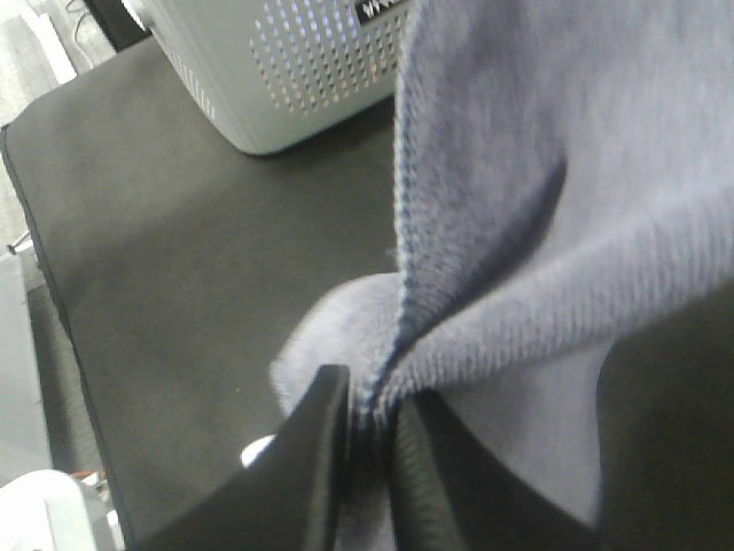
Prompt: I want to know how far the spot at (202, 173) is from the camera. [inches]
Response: The camera is 22.1 inches from the spot at (202, 173).

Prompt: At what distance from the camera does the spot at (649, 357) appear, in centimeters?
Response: The depth is 36.3 centimeters.

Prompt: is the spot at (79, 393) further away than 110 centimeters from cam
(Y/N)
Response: N

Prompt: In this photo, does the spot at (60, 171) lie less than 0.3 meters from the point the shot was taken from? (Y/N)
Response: N

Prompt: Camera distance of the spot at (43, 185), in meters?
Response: 0.603 meters from the camera.

